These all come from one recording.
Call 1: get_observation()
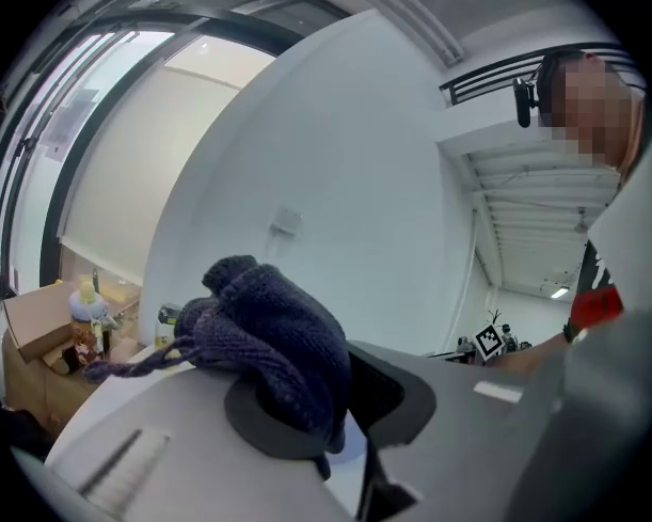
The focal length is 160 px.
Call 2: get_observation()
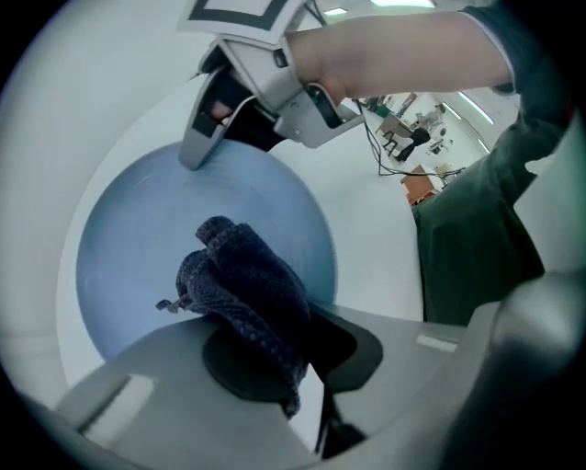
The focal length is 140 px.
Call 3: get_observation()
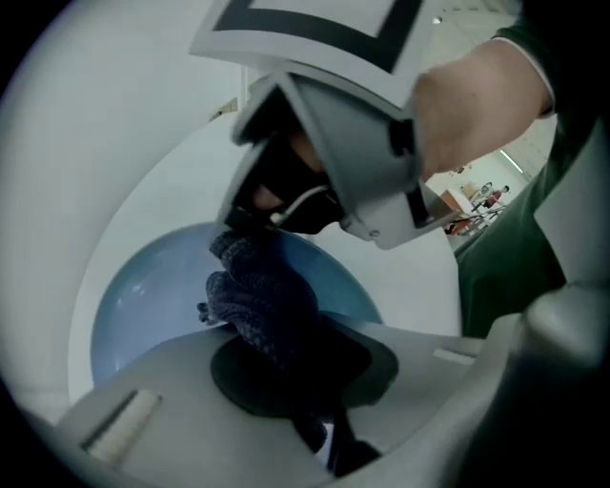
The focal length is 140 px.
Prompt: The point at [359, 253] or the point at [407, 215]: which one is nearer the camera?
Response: the point at [407, 215]

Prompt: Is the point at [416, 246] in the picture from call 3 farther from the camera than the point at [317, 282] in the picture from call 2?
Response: yep

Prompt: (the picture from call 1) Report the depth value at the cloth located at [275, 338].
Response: 7.2 cm

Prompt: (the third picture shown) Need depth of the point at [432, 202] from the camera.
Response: 8.6 cm

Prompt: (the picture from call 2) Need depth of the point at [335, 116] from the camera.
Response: 8.9 cm

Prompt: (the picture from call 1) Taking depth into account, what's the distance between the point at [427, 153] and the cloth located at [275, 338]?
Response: 138.0 cm

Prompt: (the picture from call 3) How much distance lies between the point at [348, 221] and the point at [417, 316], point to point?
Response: 23.9 cm

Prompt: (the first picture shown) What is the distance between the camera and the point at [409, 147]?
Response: 81.0 cm

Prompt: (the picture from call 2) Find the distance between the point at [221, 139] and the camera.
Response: 9.9 cm

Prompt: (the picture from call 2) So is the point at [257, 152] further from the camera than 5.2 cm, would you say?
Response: yep

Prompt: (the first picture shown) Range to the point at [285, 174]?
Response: 51.3 cm

